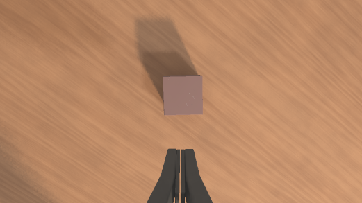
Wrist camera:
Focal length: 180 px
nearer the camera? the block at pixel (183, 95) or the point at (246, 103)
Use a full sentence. Looking at the block at pixel (183, 95) and the point at (246, 103), the camera sits closer to the block at pixel (183, 95).
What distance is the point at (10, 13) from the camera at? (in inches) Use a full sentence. The point at (10, 13) sits 7.9 in from the camera.
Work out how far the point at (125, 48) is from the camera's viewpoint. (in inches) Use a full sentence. The point at (125, 48) is at a depth of 8.2 in.
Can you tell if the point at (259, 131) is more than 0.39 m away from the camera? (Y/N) N
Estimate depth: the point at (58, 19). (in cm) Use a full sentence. The distance between the lens and the point at (58, 19) is 20.2 cm.
